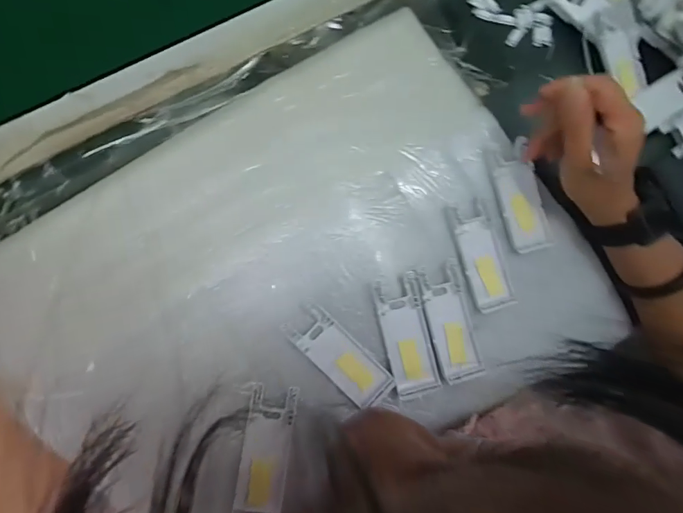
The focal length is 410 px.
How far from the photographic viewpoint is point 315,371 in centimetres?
35.6

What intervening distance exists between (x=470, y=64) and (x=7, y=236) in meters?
0.44

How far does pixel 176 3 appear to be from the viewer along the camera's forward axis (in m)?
0.71

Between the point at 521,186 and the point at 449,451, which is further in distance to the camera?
the point at 521,186

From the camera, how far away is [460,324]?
0.37 m

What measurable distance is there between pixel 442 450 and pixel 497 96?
0.33 m

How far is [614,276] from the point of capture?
0.40 metres

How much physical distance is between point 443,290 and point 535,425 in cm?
12.9

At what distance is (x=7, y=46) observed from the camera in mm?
594

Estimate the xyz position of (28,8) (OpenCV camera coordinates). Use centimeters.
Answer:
(-45.8, -36.2, 59.8)

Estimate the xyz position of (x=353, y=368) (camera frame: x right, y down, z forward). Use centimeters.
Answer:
(1.1, 9.8, 35.9)

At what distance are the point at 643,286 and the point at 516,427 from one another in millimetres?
189

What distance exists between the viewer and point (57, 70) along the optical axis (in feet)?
2.13

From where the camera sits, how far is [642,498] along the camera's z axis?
0.834ft

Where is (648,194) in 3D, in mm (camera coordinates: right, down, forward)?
(272, -55, 362)

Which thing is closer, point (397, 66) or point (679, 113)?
point (397, 66)

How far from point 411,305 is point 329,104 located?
194mm

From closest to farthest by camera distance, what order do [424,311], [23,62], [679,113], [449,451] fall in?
[449,451] < [424,311] < [679,113] < [23,62]

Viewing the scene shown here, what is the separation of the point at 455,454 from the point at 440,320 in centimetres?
10.9

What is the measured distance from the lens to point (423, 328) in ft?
1.19

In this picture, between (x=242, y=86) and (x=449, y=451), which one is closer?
(x=449, y=451)

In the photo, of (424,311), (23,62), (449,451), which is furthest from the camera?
(23,62)

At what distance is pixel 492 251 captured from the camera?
0.38 m
